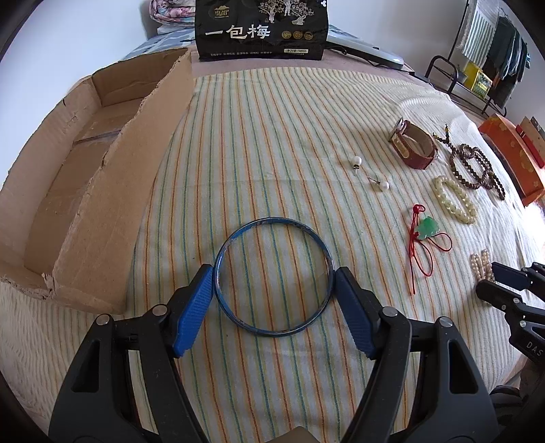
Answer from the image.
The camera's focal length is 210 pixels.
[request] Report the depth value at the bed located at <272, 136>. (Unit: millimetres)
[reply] About 173 mm
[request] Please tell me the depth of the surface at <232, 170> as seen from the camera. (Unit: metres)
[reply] About 0.152 m
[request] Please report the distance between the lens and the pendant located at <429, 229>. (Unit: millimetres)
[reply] About 134 mm
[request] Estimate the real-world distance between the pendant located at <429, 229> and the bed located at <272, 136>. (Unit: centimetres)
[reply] About 15.3 cm
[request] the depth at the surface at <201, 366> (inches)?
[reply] About 3.4 in
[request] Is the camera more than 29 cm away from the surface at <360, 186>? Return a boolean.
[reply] False
